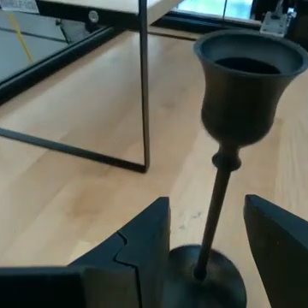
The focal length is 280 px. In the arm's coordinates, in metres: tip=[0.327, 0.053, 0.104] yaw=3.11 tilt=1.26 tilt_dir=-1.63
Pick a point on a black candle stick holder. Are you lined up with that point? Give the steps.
Black candle stick holder: pixel (232, 136)
Where the gripper would land if lowered straight down: (204, 205)
Offset right in the image ≈ 0.005 m
Offset up in the image ≈ 0.001 m
Image right, in the arm's axes = (cos(yaw), sin(yaw)) = (cos(3.11), sin(3.11)) = (-1.000, 0.032)
Image up, in the arm's axes = (-sin(yaw), cos(yaw)) = (-0.032, -1.000)
Move = offset right · image right + offset up · image up = 0.005 · (-1.000, 0.032) + 0.001 · (-0.032, -1.000) = (-0.005, -0.001) m
Target = tip + move = (0.327, 0.053) + (-0.005, -0.001) = (0.322, 0.052) m
Length of the move = √((-0.005)² + (-0.001)²) = 0.005 m
Lined up (within 0.02 m)? 0.005 < 0.02, so yes
